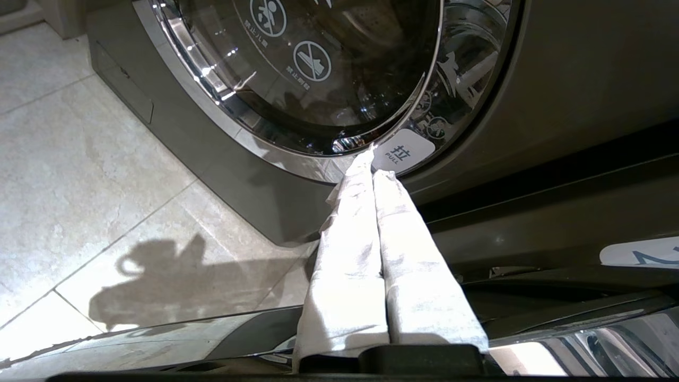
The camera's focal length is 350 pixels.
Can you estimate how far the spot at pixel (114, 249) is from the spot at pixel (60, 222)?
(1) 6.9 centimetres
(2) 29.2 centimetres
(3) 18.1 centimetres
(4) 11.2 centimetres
(4) 11.2 centimetres
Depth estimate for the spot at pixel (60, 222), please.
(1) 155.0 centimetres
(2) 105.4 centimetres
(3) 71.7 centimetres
(3) 71.7 centimetres
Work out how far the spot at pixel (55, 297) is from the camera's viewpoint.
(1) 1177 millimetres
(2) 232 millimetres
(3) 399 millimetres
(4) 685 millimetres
(4) 685 millimetres
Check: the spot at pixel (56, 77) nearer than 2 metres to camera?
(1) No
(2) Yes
(2) Yes
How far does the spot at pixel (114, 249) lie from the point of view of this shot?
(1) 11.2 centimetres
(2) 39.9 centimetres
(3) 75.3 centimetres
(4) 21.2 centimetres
(3) 75.3 centimetres
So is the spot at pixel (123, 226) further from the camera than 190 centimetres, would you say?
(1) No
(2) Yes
(1) No
